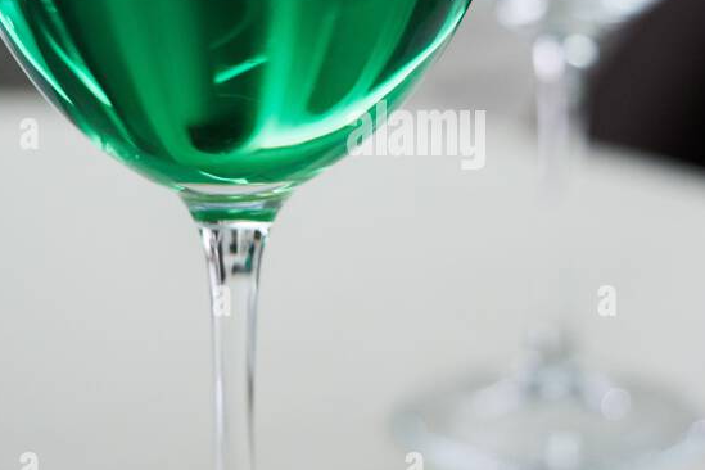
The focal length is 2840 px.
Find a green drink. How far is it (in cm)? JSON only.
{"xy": [225, 34], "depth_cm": 41.4}
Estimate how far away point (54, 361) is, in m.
0.610
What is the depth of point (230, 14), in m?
0.412
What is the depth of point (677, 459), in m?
0.565
